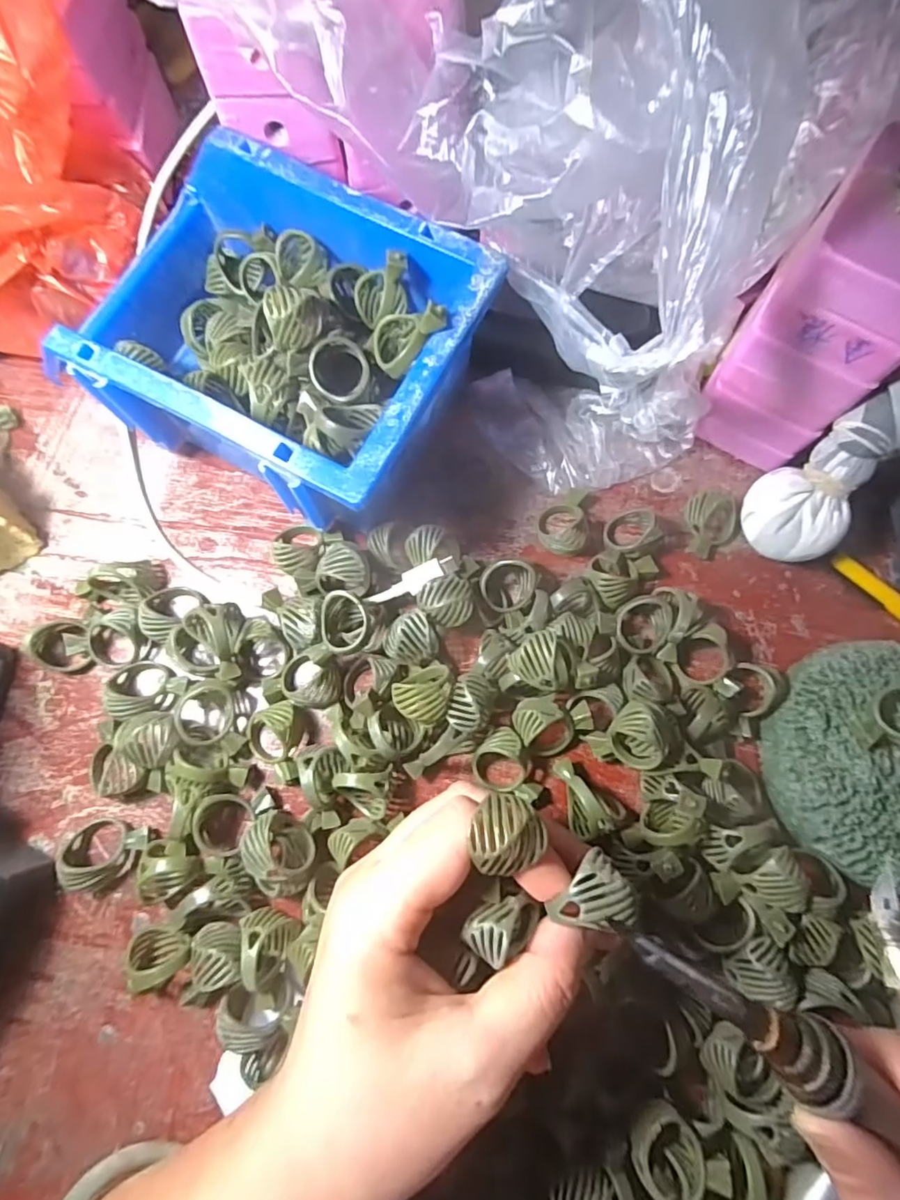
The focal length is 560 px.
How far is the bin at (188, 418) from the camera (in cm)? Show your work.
Opposite edges: (55, 327), (388, 498)
Real span ~ 17.2 cm
Span in pixels = sqrt((388 - 55)**2 + (498 - 327)**2) = 374 px
Depth = focal length * real span / span in pixels = 560 * 17.2 / 374 = 25.8 cm
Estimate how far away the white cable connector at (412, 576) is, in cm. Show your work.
Opposite edges: (380, 603), (451, 555)
Real span ~ 3.9 cm
Span in pixels = sqrt((451 - 380)**2 + (603 - 555)**2) = 86 px
Depth = focal length * real span / span in pixels = 560 * 3.9 / 86 = 25.4 cm
